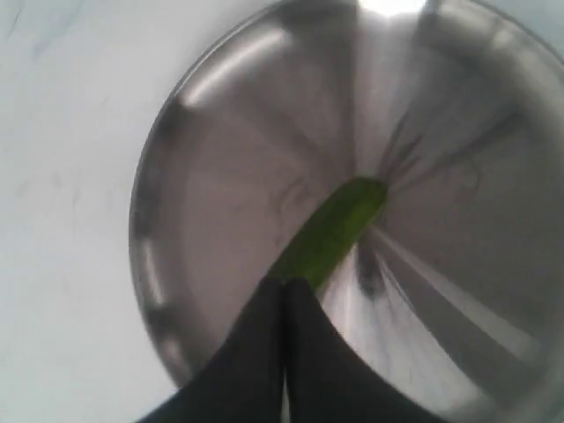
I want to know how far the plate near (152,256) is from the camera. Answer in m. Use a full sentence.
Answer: The plate near (152,256) lies at roughly 0.26 m from the camera.
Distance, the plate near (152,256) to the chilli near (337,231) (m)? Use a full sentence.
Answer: From the plate near (152,256) to the chilli near (337,231) it is 0.11 m.
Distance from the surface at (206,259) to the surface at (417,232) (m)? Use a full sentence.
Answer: As the crow flies, the surface at (417,232) to the surface at (206,259) is 0.12 m.
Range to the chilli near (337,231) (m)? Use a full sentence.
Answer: The distance from the camera to the chilli near (337,231) is 0.24 m.
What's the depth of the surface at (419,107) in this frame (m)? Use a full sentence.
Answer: Judging by eye, the surface at (419,107) is 0.25 m from the camera.
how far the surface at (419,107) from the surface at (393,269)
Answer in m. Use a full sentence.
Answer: The straight-line distance between the surface at (419,107) and the surface at (393,269) is 0.09 m.
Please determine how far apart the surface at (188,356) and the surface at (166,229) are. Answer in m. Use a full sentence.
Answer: A string stretched from the surface at (188,356) to the surface at (166,229) would measure 0.08 m.
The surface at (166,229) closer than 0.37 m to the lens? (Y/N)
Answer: Y.
